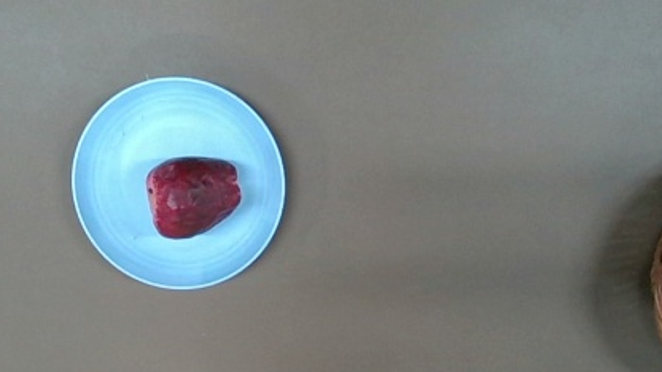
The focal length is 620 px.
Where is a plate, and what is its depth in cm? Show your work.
Location: (164, 118)
Opposite edges: (72, 182), (284, 182)
Size in the image = 284 − 72 = 212 px
True size ≈ 19.8 cm
Depth = focal length × true size ÷ size in the image = 620 × 19.8 ÷ 212 = 57.9 cm
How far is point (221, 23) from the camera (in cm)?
56.2
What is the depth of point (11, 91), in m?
0.579
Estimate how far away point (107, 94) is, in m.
0.579
